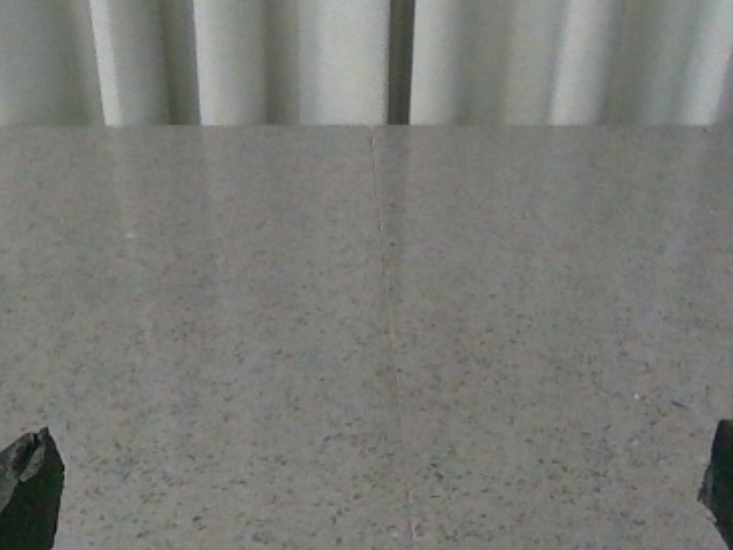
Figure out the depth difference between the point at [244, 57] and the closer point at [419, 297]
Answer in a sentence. From the viewpoint, the point at [244, 57] is farther than the point at [419, 297] by approximately 21.2 cm.
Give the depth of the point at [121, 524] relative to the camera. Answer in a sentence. Relative to the camera, the point at [121, 524] sits at a depth of 29.1 cm.
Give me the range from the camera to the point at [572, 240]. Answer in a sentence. Along the camera's viewing axis, the point at [572, 240] is 50.0 cm out.
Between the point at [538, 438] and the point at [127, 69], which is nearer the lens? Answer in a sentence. In the comparison between the point at [127, 69] and the point at [538, 438], the closer to the camera is the point at [538, 438].
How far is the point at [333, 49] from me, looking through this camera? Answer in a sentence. Measured from the camera, the point at [333, 49] is 64.8 cm away.
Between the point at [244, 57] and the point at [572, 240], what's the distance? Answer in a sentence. Taking depth into account, the point at [244, 57] and the point at [572, 240] are 31.1 cm apart.
